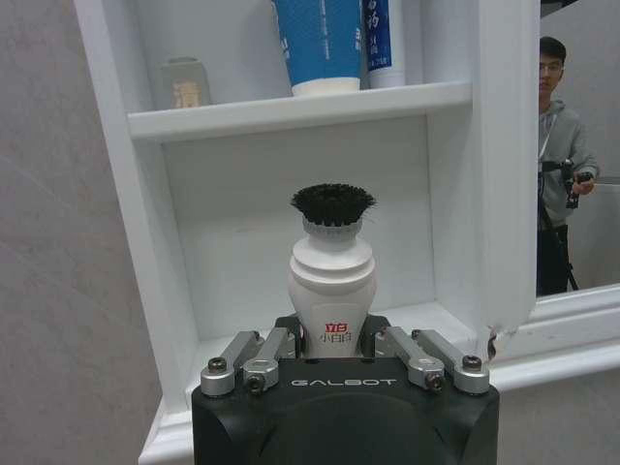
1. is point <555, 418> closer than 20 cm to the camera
no
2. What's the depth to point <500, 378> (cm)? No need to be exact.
33
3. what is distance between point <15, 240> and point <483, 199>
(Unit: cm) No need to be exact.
42
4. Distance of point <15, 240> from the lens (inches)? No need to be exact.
14
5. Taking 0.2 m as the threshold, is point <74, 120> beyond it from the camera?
yes
